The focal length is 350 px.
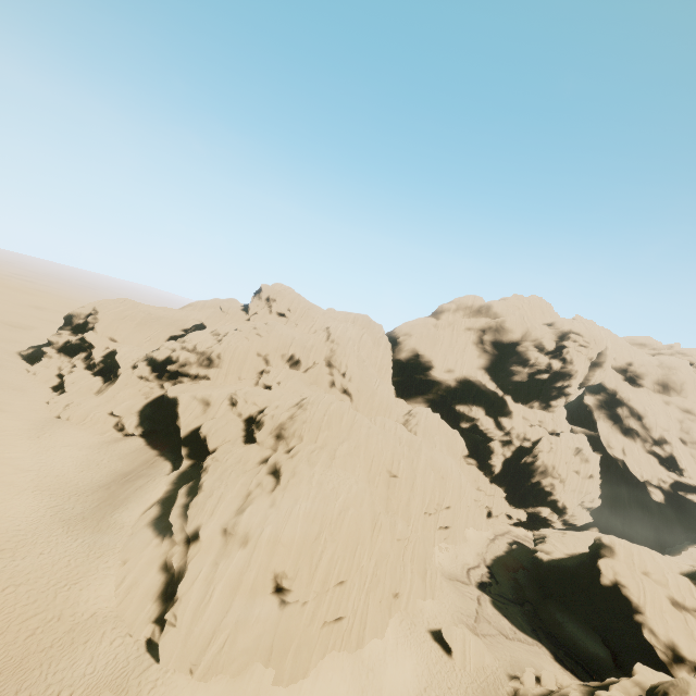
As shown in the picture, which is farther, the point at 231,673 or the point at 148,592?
the point at 148,592

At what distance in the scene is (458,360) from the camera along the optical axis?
71.1 metres

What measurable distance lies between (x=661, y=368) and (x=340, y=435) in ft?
275

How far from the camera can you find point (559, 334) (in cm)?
6781

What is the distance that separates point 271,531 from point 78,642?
36.9 ft

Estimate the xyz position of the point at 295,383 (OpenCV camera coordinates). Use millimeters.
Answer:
(-7194, 4821, 47469)

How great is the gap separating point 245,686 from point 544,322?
7899cm

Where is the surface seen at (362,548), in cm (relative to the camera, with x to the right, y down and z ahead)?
(110, 1502, 2605)

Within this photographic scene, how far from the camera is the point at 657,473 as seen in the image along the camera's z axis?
2462 inches

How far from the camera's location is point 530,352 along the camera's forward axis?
6625 cm

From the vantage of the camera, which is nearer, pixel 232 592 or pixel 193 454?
pixel 232 592

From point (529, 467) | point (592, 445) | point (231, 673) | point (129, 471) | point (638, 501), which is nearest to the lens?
point (231, 673)

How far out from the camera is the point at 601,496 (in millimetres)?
65000

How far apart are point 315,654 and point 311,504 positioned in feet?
29.8

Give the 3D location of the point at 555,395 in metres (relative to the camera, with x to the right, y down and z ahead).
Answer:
(38.25, 8.73, 64.25)

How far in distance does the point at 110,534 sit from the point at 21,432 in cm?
1977

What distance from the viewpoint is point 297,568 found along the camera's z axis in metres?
23.6

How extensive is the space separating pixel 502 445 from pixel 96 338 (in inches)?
2881

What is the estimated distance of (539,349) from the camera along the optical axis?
66.4 metres

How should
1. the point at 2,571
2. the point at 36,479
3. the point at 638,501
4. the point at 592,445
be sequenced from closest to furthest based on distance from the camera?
the point at 2,571
the point at 36,479
the point at 638,501
the point at 592,445

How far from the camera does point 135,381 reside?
50.8 metres

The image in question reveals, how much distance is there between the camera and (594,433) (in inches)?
2830

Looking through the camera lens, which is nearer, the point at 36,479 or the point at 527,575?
the point at 36,479
